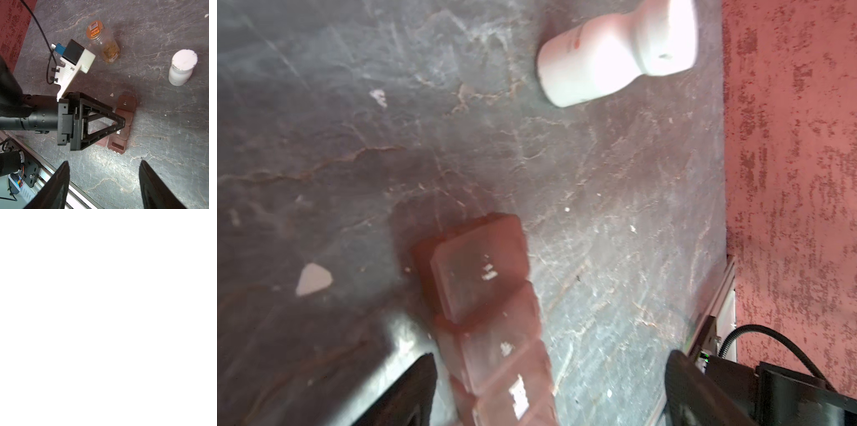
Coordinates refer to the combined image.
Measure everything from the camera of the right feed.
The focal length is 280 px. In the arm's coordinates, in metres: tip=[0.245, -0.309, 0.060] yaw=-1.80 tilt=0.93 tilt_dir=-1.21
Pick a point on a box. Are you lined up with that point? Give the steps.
Box: pixel (493, 309)
Spot straight below the gripper: (498, 345)
Offset right in the image ~ -0.002 m
Offset up in the image ~ 0.015 m
Image right, in the arm's axes = (cos(yaw), sin(yaw)) = (cos(-1.80), sin(-1.80)) = (-0.227, -0.974)
Image up, in the arm's axes = (-sin(yaw), cos(yaw)) = (0.974, -0.227)
Move = offset right * image right + offset up * image up = -0.002 * (-0.227, -0.974) + 0.015 * (0.974, -0.227) = (0.015, -0.001) m
Target = tip + move = (0.245, -0.309) + (0.015, -0.001) = (0.260, -0.310) m
Distance to move = sqrt(0.015**2 + (-0.001)**2) = 0.015 m
Lined up (within 0.02 m)? 0.015 < 0.02, so yes
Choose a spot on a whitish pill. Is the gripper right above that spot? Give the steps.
Whitish pill: pixel (313, 278)
Spot straight below the gripper: (498, 345)
Offset right in the image ~ -0.054 m
Offset up in the image ~ 0.032 m
Image right, in the arm's axes = (cos(yaw), sin(yaw)) = (cos(-1.80), sin(-1.80)) = (-0.227, -0.974)
Image up, in the arm's axes = (-sin(yaw), cos(yaw)) = (0.974, -0.227)
Move = offset right * image right + offset up * image up = -0.054 * (-0.227, -0.974) + 0.032 * (0.974, -0.227) = (0.043, 0.045) m
Target = tip + move = (0.245, -0.309) + (0.043, 0.045) = (0.288, -0.264) m
Distance to move = sqrt(0.043**2 + 0.045**2) = 0.062 m
Lined up (within 0.02 m)? 0.062 >= 0.02, so no
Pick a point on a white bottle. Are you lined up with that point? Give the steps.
White bottle: pixel (617, 46)
Spot straight below the gripper: (498, 345)
Offset right in the image ~ 0.043 m
Offset up in the image ~ 0.118 m
Image right, in the arm's axes = (cos(yaw), sin(yaw)) = (cos(-1.80), sin(-1.80)) = (-0.227, -0.974)
Image up, in the arm's axes = (-sin(yaw), cos(yaw)) = (0.974, -0.227)
Move = offset right * image right + offset up * image up = 0.043 * (-0.227, -0.974) + 0.118 * (0.974, -0.227) = (0.105, -0.069) m
Target = tip + move = (0.245, -0.309) + (0.105, -0.069) = (0.350, -0.378) m
Distance to move = sqrt(0.105**2 + (-0.069)**2) = 0.126 m
Lined up (within 0.02 m)? 0.126 >= 0.02, so no
